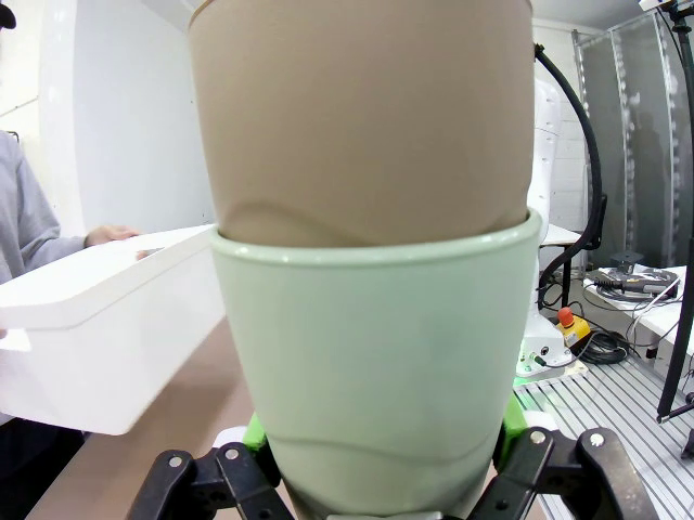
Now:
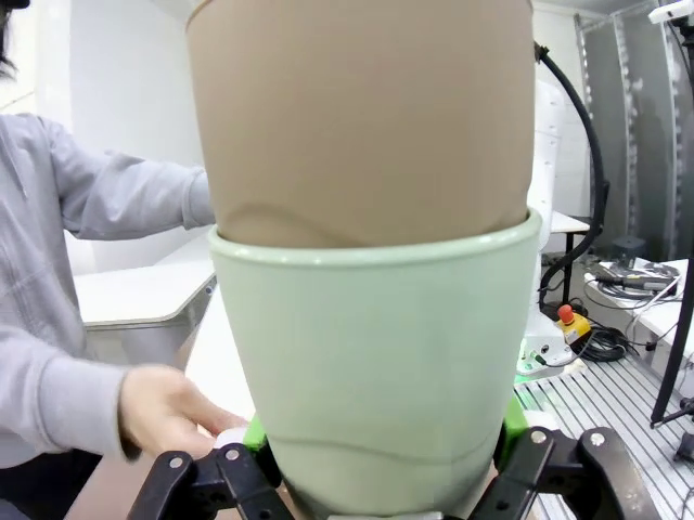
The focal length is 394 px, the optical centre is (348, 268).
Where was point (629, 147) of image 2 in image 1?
[627, 162]
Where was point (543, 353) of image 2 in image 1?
[543, 355]
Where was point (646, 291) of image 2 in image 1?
[646, 294]
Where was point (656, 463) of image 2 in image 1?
[663, 461]
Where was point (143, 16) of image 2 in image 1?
[147, 26]
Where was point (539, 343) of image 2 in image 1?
[538, 345]
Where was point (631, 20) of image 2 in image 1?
[628, 35]
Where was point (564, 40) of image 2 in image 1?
[562, 56]
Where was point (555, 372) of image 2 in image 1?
[555, 373]
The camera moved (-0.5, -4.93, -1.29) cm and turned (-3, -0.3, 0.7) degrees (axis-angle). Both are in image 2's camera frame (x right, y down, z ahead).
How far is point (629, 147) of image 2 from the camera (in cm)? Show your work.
Match in image 1: (627, 162)
Lens distortion: too large to triangulate
Depth ≈ 278.7 cm
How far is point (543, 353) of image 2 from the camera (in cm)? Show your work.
Match in image 1: (543, 355)
Lens distortion: too large to triangulate
Depth ≈ 82.8 cm
